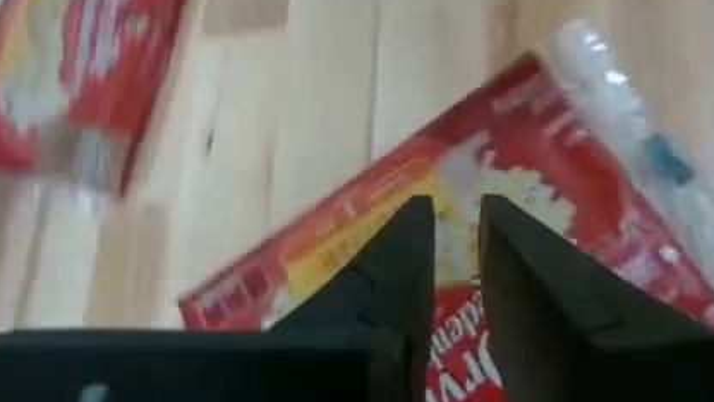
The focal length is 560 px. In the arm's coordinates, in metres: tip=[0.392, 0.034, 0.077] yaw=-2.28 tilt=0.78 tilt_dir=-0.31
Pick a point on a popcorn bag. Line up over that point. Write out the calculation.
Popcorn bag: pixel (52, 119)
Going straight down, the gripper lands at: (522, 260)
Error right in the image ≈ -0.207 m
Error up in the image ≈ 0.069 m
Image right, in the arm's axes = (cos(yaw), sin(yaw)) = (cos(-2.28), sin(-2.28)) = (-0.651, -0.759)
Image up, in the arm's axes = (-sin(yaw), cos(yaw)) = (0.759, -0.651)
Move = error right × image right + error up × image up = -0.207 × (-0.651, -0.759) + 0.069 × (0.759, -0.651) = (0.187, 0.112) m
New position = tip + move = (0.392, 0.034) + (0.187, 0.112) = (0.579, 0.146) m
Distance to move = √(0.187² + 0.112²) = 0.218 m
Lined up before moving (within 0.02 m)? 0.218 ≥ 0.02, so no
